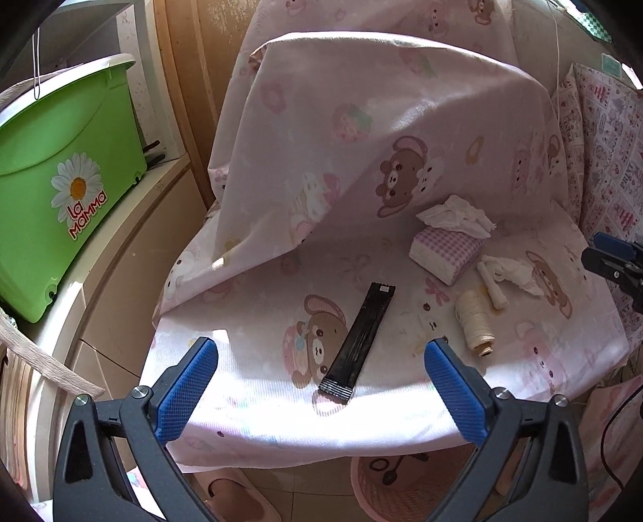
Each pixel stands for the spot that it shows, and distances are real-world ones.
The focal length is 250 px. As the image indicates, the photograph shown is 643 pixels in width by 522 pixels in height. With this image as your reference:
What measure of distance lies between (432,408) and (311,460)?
9.1 cm

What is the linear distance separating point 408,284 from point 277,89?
19.2 centimetres

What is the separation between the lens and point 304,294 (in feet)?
0.689

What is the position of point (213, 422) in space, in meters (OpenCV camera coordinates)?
(-0.075, 0.109, 0.139)

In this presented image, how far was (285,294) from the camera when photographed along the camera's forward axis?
21.1 cm

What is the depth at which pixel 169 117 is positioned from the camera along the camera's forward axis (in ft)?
1.184

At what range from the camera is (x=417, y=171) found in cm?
17.4

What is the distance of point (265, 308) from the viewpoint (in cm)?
20.2

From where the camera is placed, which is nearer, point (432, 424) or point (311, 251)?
point (432, 424)

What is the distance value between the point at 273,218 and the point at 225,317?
9.3 cm

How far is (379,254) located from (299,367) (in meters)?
0.130

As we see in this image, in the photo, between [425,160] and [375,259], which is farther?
[375,259]

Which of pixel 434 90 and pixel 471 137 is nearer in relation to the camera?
pixel 434 90

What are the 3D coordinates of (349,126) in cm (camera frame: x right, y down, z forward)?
(1.9, -9.1, 14.0)

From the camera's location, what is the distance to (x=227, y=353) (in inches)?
6.93

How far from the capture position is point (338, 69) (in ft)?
0.433

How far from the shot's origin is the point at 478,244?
20.1cm

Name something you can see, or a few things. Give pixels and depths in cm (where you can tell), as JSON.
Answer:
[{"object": "green lidded bin", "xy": [60, 180]}, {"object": "black wrapper strip", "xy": [359, 341], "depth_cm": 17.3}, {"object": "pink basket", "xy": [402, 485]}, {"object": "crumpled white tissue", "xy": [508, 271], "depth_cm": 18.8}, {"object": "purple checked tissue pack", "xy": [444, 252], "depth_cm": 19.3}, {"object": "cream thread spool", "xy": [476, 323]}]
